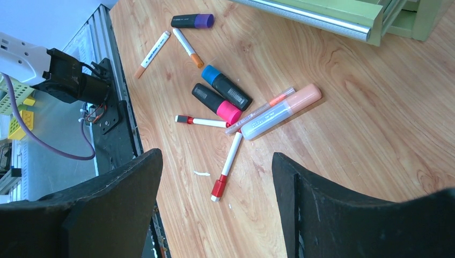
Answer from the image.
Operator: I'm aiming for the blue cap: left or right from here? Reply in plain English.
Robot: In the photo, the blue cap is found to the left of the gripper.
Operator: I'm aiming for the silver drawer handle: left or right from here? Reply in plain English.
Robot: In the photo, the silver drawer handle is found to the right of the gripper.
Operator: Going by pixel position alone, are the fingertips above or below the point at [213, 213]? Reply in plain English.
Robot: The fingertips appear above the point at [213, 213] in the photo.
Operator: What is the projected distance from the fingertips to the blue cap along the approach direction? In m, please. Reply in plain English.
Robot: The along-axis distance from the fingertips to the blue cap works out to 0.232 m.
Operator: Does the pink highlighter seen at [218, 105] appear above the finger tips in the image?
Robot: Yep.
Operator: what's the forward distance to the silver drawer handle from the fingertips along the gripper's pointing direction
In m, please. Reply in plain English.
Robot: The silver drawer handle lies ahead of the gripper tips, along the gripper axis, by 0.087 m.
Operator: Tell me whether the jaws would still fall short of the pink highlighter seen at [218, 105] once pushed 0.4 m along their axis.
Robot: nope
